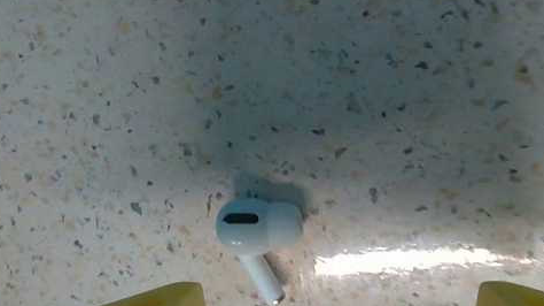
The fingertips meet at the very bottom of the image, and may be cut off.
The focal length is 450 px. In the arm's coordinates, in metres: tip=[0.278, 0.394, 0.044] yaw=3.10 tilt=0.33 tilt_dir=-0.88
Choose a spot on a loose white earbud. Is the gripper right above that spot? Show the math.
Loose white earbud: at (257, 231)
Spot straight below the gripper: (363, 242)
Error right in the picture ~ -0.025 m
Error up in the picture ~ 0.007 m
Picture right, in the arm's axes = (cos(yaw), sin(yaw)) = (cos(3.10), sin(3.10)) = (-0.999, 0.042)
Picture up, in the arm's axes = (-sin(yaw), cos(yaw)) = (-0.042, -0.999)
Move = error right * picture right + error up * picture up = -0.025 * (-0.999, 0.042) + 0.007 * (-0.042, -0.999) = (0.025, -0.008) m
Target = tip + move = (0.278, 0.394) + (0.025, -0.008) = (0.303, 0.386) m
Distance to move = sqrt(0.025**2 + (-0.008)**2) = 0.026 m
Lined up (within 0.02 m)? 0.026 >= 0.02, so no
